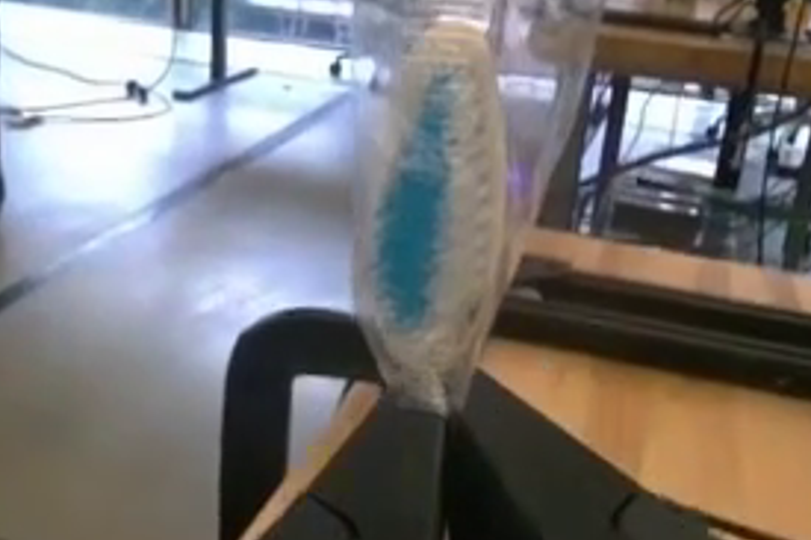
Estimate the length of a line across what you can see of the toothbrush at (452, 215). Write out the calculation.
Actual span ≈ 1.4 cm
Edge pixels: (364, 215), (505, 215)
Span in pixels = 505 - 364 = 141 px
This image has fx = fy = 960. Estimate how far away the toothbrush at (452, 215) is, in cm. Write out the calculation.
Depth = focal length * actual span / span in pixels = 960 * 1.4 / 141 = 9.5 cm
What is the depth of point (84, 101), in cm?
425.2
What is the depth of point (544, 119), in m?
0.101
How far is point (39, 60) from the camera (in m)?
4.653
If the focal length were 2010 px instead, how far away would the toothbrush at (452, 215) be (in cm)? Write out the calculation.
Depth = focal length * actual span / span in pixels = 2010 * 1.4 / 141 = 20.0 cm
